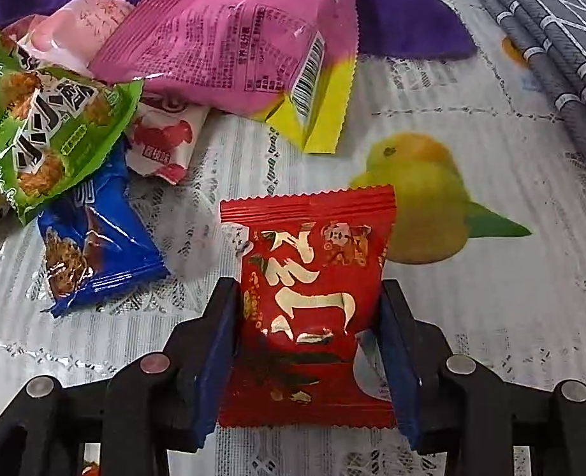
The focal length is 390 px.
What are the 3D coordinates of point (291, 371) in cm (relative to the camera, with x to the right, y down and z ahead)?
(-0.1, 3.6, 10.3)

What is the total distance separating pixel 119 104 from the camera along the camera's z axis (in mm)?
137

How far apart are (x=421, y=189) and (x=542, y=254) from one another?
0.189ft

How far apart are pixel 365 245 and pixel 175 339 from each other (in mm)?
56

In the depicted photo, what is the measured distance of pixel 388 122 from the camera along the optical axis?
0.564 ft

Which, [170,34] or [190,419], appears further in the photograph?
[170,34]

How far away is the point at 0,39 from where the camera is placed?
0.330 feet

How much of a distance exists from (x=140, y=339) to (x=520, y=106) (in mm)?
208

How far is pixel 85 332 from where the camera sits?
4.91 inches

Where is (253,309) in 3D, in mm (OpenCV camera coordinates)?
(-11, 20, 107)

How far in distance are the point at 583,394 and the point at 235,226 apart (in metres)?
0.103

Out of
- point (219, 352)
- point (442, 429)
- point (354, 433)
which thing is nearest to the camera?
point (442, 429)

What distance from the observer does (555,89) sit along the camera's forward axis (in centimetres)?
17.0

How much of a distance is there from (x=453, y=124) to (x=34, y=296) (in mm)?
199

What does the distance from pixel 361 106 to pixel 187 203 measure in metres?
0.093

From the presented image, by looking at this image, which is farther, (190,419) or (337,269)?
(337,269)

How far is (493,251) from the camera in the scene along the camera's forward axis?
0.137 metres

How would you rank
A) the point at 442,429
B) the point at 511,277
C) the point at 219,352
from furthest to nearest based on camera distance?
the point at 511,277 → the point at 219,352 → the point at 442,429

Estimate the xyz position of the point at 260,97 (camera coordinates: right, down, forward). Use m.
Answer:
(-0.014, -0.059, 0.158)

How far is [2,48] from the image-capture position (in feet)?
0.334

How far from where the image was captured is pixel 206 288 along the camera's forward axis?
0.437 ft

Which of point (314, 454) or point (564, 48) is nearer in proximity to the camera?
point (314, 454)

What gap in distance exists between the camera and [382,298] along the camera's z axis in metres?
0.108
